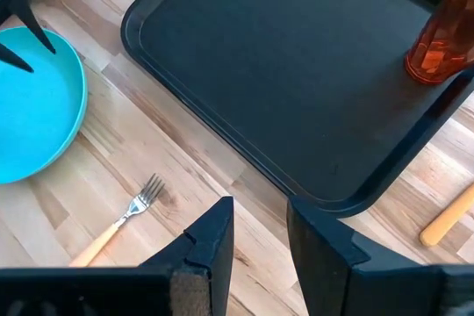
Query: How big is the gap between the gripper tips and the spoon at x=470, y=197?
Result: 0.358 m away.
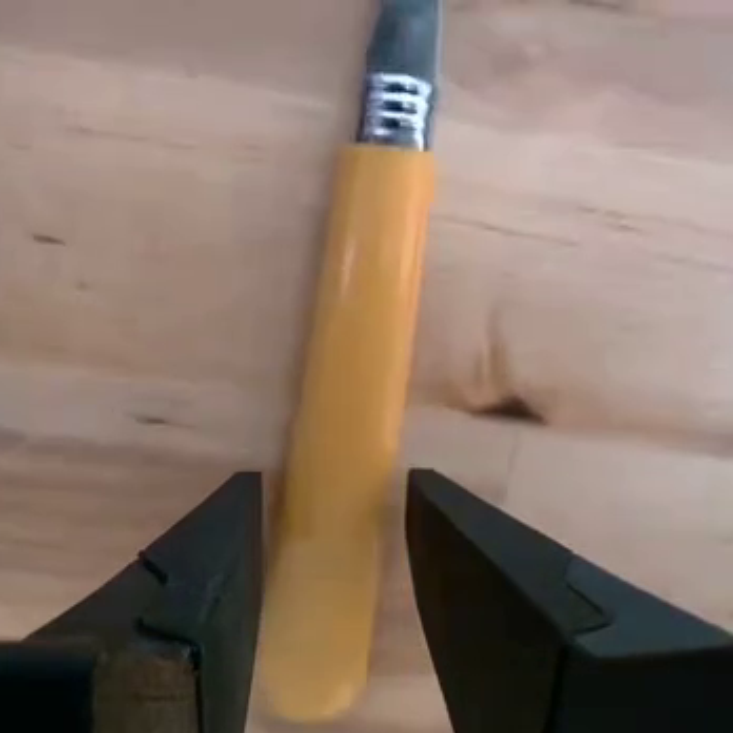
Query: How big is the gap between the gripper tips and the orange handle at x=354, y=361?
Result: 0.022 m away.
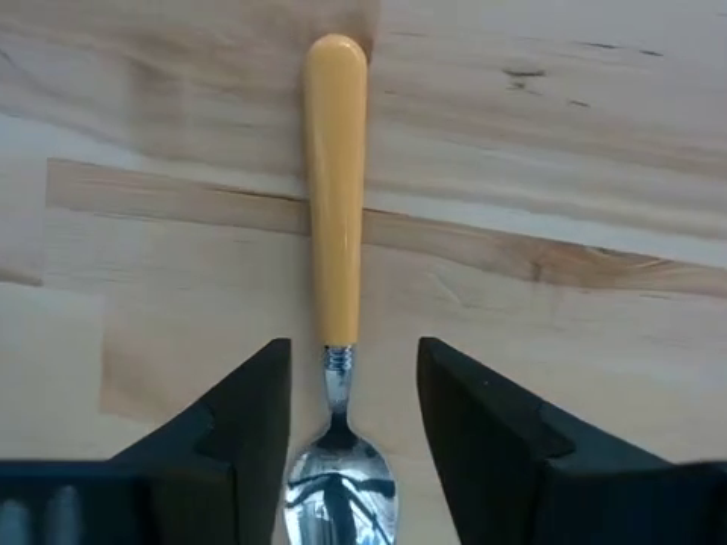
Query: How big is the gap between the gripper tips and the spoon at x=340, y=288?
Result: 0.061 m away.
